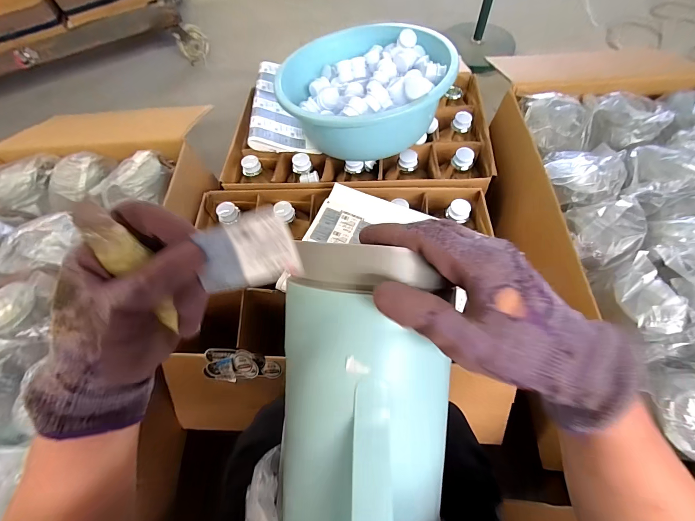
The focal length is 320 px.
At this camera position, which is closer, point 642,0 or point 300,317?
point 300,317

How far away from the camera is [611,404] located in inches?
6.50

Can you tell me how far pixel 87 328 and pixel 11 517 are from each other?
0.508 ft

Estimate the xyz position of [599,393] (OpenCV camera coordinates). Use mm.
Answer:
(130, 69, 167)

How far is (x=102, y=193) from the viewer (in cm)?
64.2

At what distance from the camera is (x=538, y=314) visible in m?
0.171

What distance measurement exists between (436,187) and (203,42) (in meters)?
1.478

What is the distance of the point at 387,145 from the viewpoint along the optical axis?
687 millimetres

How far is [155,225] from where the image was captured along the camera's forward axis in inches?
7.51

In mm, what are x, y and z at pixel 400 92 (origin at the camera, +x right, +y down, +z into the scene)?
(98, -308, 590)

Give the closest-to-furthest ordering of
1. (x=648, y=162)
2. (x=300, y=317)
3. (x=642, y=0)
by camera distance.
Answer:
1. (x=300, y=317)
2. (x=648, y=162)
3. (x=642, y=0)

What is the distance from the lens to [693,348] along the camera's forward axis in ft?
1.537

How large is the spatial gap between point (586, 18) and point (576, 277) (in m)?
1.438

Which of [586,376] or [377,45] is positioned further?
[377,45]

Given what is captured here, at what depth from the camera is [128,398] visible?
0.223 meters

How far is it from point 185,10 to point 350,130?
1.554 meters

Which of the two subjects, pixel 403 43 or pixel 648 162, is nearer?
pixel 648 162

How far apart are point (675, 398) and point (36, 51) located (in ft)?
7.058

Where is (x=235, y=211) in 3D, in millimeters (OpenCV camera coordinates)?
(-234, -103, 675)

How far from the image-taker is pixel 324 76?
29.96 inches

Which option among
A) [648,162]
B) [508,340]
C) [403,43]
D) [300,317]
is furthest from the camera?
[403,43]

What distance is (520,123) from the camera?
650mm

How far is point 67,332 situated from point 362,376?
0.560 feet
